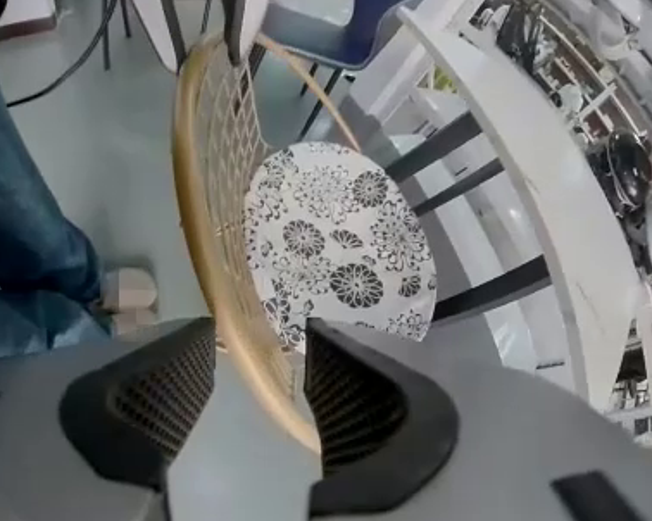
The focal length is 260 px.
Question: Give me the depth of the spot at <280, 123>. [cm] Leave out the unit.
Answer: 108.8

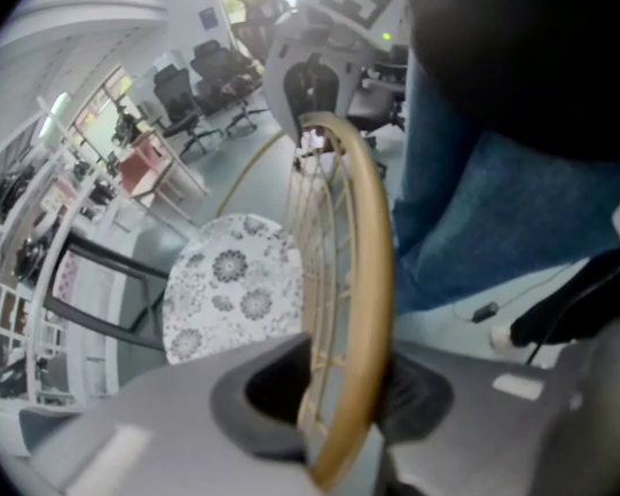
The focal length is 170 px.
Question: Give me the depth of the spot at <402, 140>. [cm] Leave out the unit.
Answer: 116.2

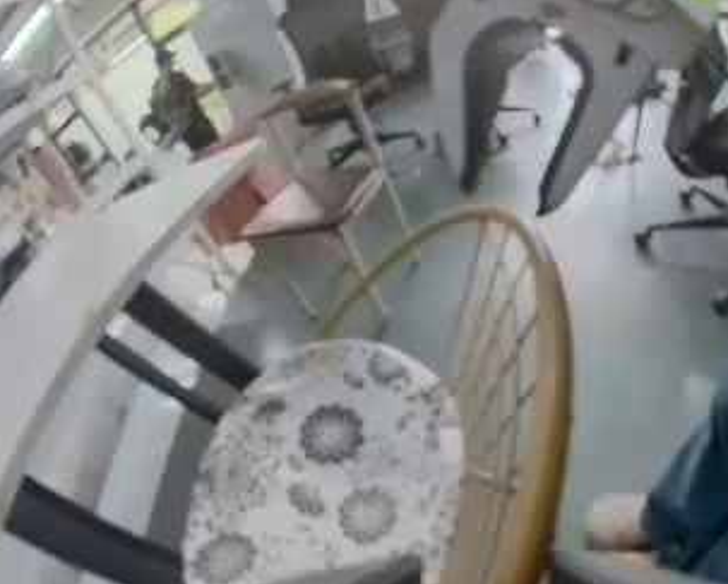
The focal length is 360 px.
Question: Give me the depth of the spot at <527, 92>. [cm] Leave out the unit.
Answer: 253.6

